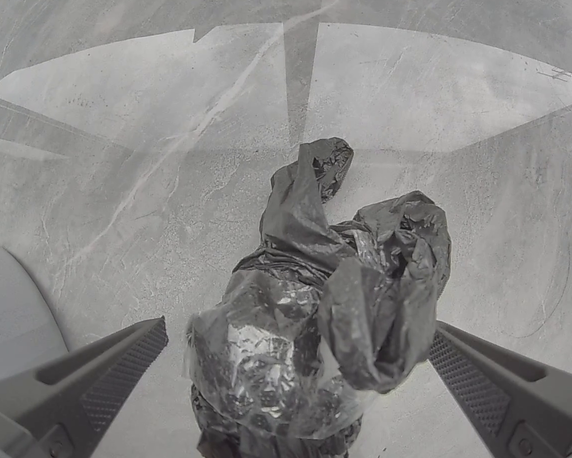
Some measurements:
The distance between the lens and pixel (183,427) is 15 centimeters.
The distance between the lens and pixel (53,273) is 14 centimeters.
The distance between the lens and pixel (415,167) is 14 centimeters.
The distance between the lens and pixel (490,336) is 14 centimeters.
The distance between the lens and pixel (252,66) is 14 centimeters.
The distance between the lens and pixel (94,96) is 14 centimeters.
